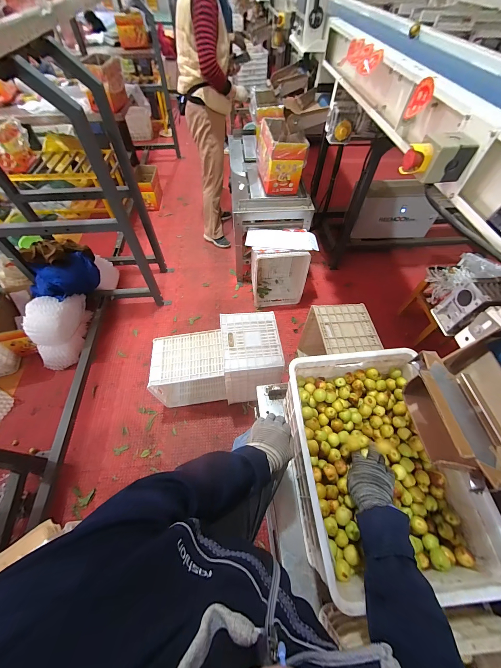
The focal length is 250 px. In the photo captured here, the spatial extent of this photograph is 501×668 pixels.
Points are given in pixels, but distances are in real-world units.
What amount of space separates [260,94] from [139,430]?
224.6 cm

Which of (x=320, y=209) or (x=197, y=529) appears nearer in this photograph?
(x=197, y=529)

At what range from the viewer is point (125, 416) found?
59.10 inches

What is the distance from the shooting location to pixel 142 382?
64.51 inches

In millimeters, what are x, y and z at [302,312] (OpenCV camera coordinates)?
(399, -162, 1934)

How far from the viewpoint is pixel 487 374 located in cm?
54.5

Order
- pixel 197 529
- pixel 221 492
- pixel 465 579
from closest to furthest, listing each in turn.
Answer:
pixel 197 529 < pixel 221 492 < pixel 465 579

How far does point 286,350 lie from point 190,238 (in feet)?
4.71

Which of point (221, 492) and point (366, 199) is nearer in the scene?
point (221, 492)

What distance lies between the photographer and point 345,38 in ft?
3.52

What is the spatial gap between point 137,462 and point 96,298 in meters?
1.10

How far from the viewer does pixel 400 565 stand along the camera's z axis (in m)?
0.40

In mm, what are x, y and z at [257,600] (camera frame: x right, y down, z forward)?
(7, 263, 250)

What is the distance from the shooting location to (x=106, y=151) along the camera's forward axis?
81.06 inches

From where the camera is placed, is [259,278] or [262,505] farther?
[259,278]

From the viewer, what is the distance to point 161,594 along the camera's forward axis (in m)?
0.20

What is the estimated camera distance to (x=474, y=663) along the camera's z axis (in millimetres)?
550

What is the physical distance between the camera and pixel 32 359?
1628mm

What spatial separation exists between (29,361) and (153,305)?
844 millimetres

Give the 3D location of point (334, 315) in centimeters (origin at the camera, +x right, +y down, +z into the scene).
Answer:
(44.0, -9.8, 132.9)

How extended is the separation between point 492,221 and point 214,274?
1.83 meters

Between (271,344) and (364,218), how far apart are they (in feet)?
5.04

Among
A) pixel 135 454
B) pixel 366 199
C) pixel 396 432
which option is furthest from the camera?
pixel 366 199
